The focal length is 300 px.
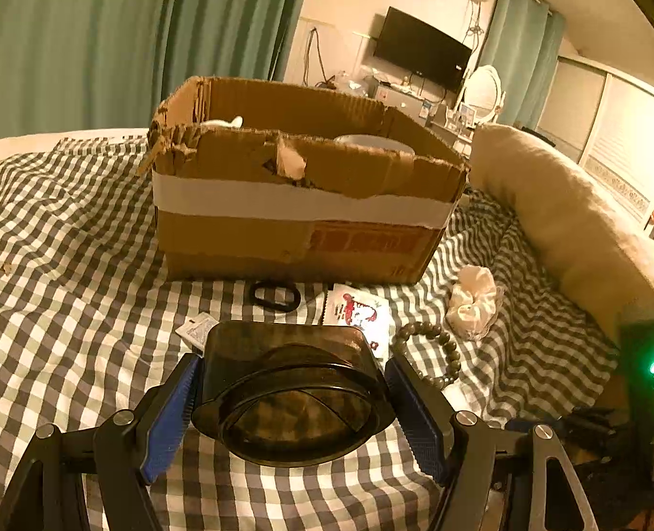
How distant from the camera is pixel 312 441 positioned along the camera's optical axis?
0.308 feet

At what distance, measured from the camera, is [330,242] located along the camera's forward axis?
0.826 feet

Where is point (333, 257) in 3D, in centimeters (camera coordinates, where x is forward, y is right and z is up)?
(26.6, 0.5, 0.7)

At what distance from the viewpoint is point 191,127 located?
154 millimetres

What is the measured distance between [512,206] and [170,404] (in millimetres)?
586

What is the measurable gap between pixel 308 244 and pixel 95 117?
55.01 inches

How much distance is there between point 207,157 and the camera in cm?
16.8

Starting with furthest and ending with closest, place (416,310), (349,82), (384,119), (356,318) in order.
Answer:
(349,82)
(384,119)
(416,310)
(356,318)

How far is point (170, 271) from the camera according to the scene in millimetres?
234

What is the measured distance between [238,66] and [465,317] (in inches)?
83.32

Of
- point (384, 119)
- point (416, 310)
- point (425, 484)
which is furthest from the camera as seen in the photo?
point (384, 119)

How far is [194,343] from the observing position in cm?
20.0

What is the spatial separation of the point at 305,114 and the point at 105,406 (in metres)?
0.401

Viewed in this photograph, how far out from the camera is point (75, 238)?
0.666ft

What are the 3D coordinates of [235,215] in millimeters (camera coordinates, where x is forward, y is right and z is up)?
(205, -65, 37)

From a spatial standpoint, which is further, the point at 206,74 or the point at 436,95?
the point at 436,95

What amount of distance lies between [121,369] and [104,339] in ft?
0.085

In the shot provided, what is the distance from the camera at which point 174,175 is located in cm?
17.1

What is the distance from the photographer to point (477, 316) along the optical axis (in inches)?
11.62

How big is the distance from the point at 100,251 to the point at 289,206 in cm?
18.2

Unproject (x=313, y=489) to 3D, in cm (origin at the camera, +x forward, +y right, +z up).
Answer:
(14.5, -0.4, -13.9)

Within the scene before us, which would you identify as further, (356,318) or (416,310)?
(416,310)
